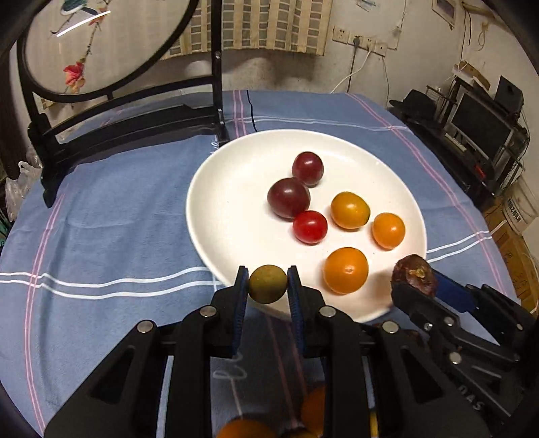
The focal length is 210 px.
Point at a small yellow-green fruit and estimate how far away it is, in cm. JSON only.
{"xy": [268, 284], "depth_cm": 10.9}
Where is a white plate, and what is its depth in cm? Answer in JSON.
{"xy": [215, 216], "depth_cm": 19.6}
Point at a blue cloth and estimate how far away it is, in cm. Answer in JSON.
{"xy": [111, 216], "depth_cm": 20.3}
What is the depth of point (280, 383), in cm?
12.0
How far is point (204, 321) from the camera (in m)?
0.071
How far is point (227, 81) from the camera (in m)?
0.794
